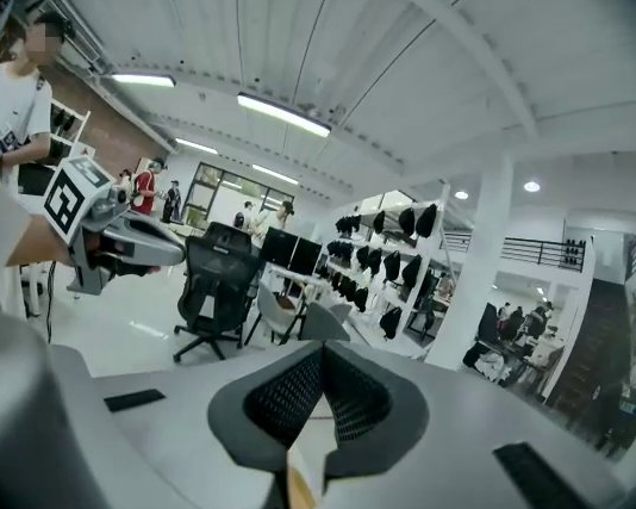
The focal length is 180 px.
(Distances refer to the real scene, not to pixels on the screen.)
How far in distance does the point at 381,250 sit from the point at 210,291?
1553 millimetres

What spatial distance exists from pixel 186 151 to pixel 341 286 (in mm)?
6153

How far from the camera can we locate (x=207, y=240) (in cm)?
105.3

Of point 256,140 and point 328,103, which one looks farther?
point 256,140

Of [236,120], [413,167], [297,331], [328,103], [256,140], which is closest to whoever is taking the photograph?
[297,331]

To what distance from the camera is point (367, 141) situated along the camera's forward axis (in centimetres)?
237.6

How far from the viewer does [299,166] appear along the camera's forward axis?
13.630ft

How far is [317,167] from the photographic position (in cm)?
401.3

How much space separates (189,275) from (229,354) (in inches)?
34.86

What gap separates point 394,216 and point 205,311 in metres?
2.084

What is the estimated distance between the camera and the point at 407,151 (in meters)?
2.220

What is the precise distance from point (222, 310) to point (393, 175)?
304.1 cm

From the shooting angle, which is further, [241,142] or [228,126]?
[241,142]

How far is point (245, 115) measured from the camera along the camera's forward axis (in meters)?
2.613

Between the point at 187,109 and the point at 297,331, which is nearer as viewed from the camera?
the point at 297,331

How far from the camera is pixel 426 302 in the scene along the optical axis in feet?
4.035

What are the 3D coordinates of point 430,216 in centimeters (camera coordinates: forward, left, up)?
(124.8, -87.3, 29.8)

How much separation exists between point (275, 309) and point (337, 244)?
1638mm

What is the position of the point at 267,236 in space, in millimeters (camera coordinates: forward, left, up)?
(2373, 679, 239)

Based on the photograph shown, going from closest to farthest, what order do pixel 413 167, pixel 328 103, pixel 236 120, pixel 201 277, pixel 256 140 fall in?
pixel 201 277 < pixel 328 103 < pixel 413 167 < pixel 236 120 < pixel 256 140

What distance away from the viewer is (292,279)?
94.50 inches

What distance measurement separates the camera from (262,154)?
3.929 metres

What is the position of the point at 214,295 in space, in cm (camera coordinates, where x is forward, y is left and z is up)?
(116.2, 72.3, -28.3)
